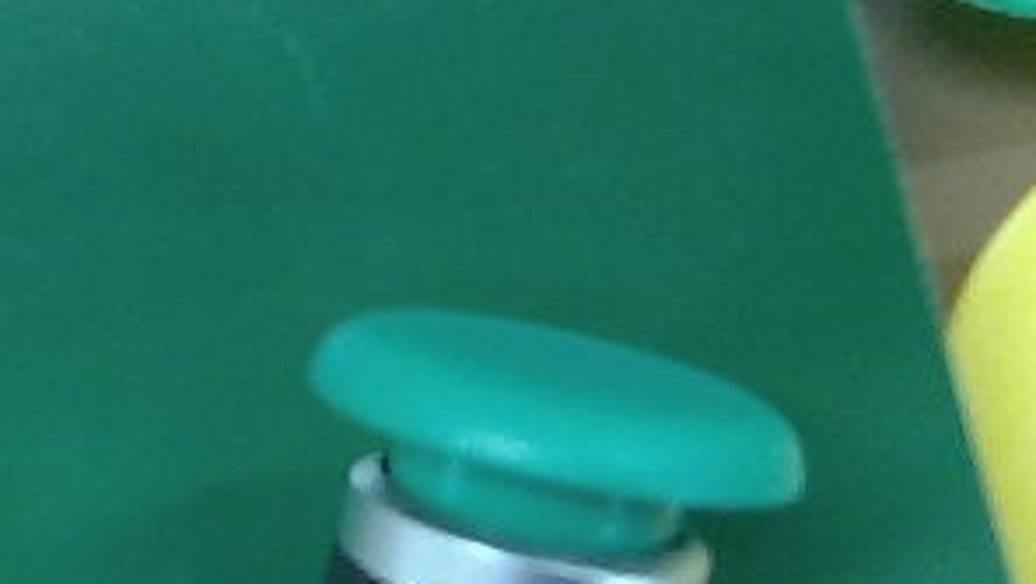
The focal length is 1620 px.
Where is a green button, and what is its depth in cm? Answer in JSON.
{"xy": [540, 438], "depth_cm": 12.9}
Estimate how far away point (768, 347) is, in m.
0.16
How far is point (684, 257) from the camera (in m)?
0.16
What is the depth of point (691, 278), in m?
0.16
